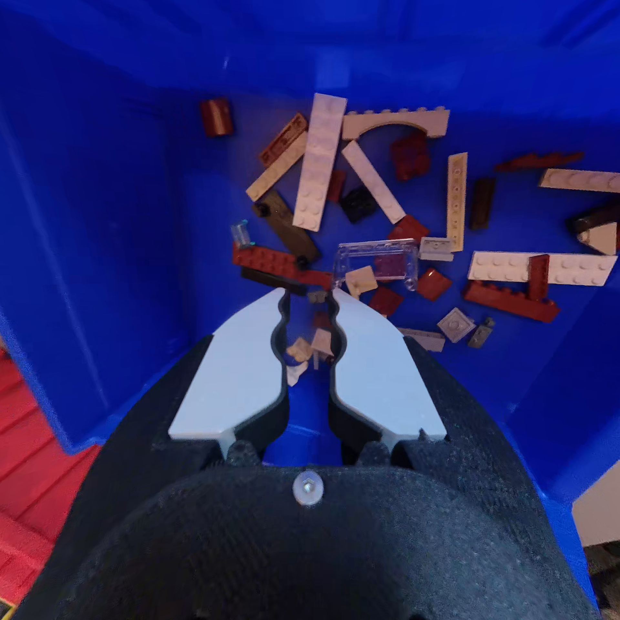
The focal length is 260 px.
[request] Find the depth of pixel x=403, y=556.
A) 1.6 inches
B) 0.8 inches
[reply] A) 1.6 inches
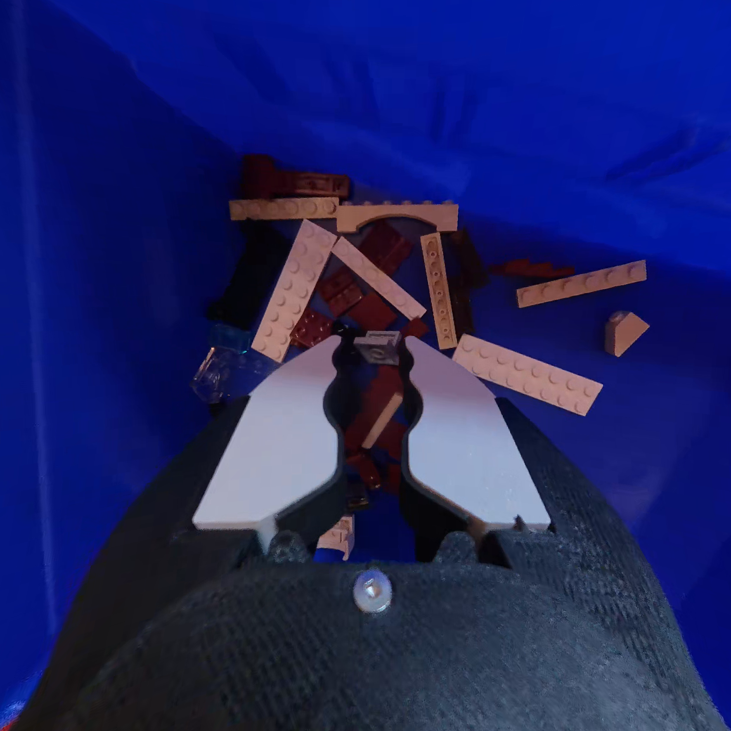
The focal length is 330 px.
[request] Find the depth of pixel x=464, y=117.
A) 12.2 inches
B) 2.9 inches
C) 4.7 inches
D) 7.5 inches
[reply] B) 2.9 inches
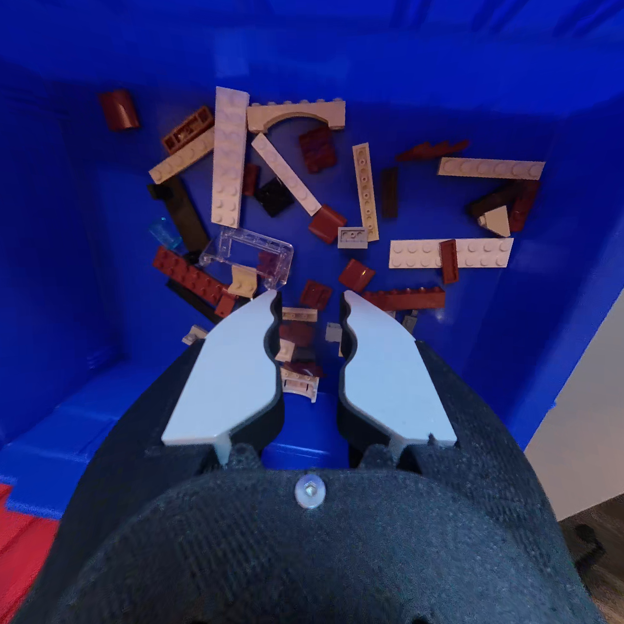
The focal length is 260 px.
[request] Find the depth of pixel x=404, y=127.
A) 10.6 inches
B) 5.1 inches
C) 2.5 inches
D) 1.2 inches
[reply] B) 5.1 inches
